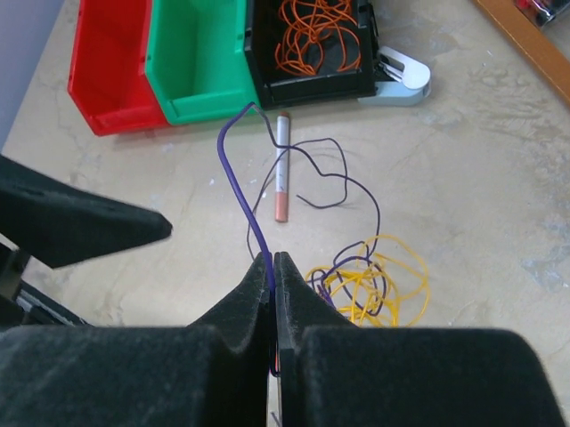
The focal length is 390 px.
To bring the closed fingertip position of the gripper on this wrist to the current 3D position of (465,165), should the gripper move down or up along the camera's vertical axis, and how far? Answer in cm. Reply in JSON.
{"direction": "up", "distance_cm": 6.3}

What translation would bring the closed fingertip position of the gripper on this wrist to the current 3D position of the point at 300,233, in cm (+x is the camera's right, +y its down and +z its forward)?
(2.1, 0.4, 25.9)

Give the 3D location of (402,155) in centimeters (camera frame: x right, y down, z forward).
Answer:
(11.5, -5.8, 38.6)

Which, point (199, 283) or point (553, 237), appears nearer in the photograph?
point (553, 237)

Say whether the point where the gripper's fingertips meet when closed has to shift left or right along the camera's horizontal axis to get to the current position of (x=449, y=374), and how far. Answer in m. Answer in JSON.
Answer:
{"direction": "right", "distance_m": 0.018}

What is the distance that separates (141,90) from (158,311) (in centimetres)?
30.1

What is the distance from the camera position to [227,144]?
0.463 m

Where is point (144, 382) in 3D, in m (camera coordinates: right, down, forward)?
(-0.011, 0.014, 0.031)

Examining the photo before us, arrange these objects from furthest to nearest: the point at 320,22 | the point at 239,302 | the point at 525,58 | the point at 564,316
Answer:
the point at 320,22
the point at 525,58
the point at 564,316
the point at 239,302

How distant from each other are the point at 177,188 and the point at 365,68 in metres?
0.259

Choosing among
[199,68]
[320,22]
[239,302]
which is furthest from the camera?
[199,68]

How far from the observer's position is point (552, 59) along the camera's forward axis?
13.03 inches

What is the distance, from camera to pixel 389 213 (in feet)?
1.246

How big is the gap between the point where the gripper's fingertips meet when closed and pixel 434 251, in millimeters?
253

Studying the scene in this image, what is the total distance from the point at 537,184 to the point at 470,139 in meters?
0.069

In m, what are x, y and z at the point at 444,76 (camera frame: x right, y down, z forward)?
(0.158, -0.136, 0.385)

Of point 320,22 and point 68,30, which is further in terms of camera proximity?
point 68,30

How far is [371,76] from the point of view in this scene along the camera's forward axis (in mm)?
367

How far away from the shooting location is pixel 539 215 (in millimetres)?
334

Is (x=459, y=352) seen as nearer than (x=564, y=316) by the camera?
Yes

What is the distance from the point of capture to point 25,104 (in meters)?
0.623

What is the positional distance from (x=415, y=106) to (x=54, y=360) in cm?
40.7

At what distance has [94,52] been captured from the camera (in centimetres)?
49.8

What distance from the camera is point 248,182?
0.443 metres

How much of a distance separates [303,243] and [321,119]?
13.7cm

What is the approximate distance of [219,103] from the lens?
0.429m

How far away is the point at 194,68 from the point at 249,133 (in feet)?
0.417
